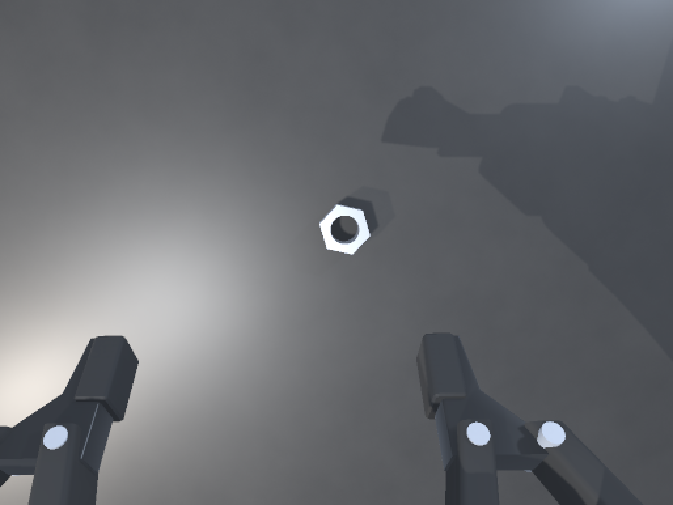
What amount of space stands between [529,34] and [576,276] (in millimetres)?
180

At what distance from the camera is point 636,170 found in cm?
36.0

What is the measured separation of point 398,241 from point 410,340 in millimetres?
78

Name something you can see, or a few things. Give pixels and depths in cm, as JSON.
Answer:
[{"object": "nut", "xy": [345, 243], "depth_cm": 34.5}]

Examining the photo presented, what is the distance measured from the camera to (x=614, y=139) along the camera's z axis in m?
0.356

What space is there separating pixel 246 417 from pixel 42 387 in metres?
0.162

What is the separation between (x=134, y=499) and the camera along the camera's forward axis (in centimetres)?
38.6

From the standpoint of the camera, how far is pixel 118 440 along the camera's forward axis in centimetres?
37.8

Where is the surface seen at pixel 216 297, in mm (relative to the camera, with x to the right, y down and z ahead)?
(-91, 35, 363)

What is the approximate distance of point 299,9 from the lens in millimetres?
335

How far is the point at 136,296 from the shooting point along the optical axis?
36.1 centimetres

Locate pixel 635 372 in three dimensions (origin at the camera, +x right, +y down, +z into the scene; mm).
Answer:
(232, 93, 384)

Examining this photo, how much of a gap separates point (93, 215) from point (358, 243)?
0.647ft

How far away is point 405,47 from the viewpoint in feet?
1.120

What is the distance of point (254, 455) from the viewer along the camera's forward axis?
0.384 metres
